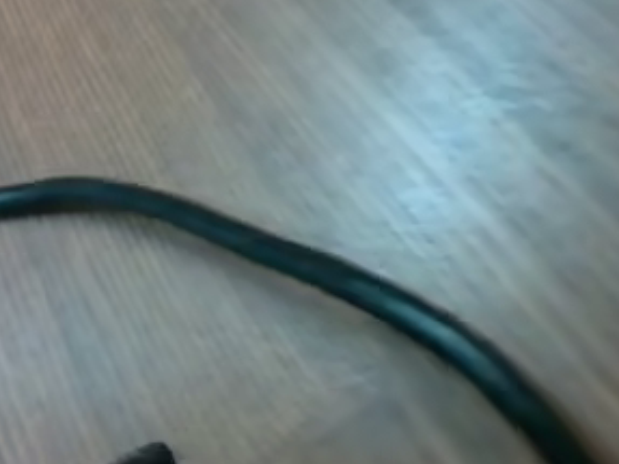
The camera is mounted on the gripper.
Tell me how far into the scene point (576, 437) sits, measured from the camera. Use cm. approximately 10.1 cm
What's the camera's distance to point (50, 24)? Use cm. approximately 18.2 cm
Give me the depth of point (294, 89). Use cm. approximately 14.5 cm
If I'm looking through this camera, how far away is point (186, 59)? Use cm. approximately 16.0 cm
